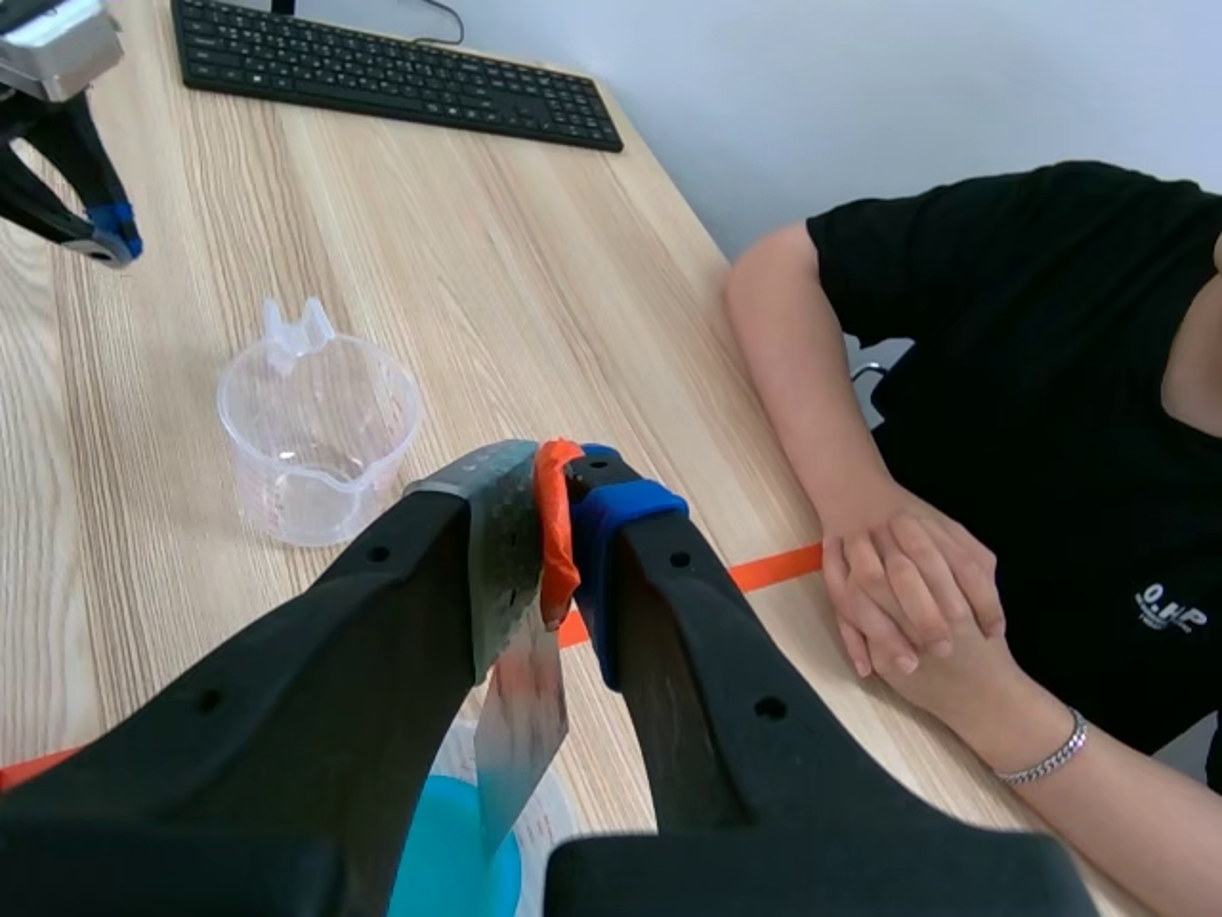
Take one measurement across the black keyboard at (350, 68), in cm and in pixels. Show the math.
Actual span ≈ 40.7 cm
Edges: (177, 40), (605, 111)
Apparent span = sqrt((605 - 177)^2 + (111 - 40)^2) = 434 px
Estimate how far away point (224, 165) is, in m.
0.56
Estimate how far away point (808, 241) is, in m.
0.66
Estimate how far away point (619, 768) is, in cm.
40.0
